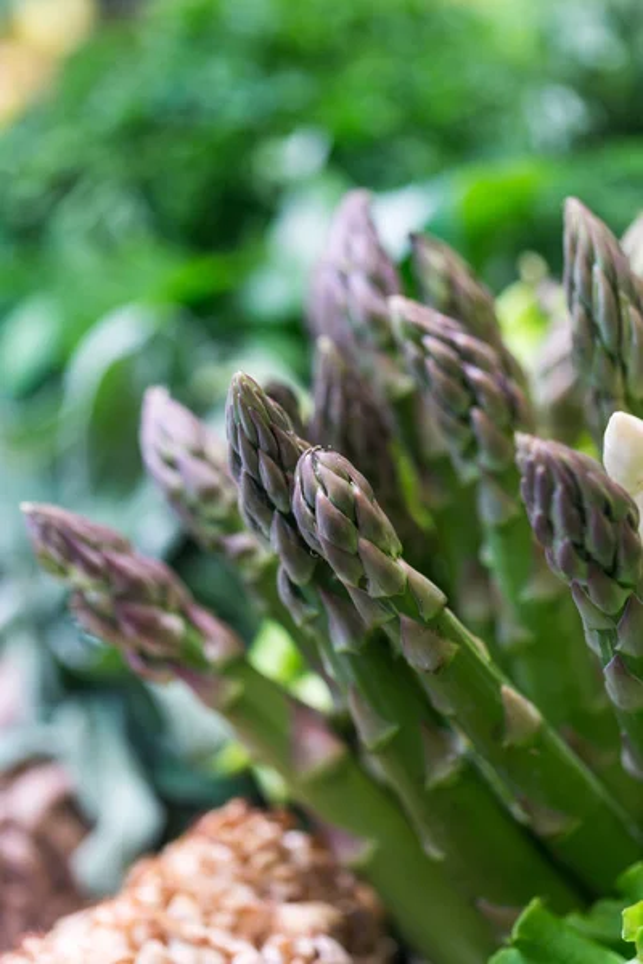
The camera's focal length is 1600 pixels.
Do you know how wide the asparagus spear at (394, 698) is? Tell me briefly.
Best guess: 13 millimeters.
distance camera the asparagus spear at (394, 698)
Tell me briefly.
Approximately 295 millimeters.
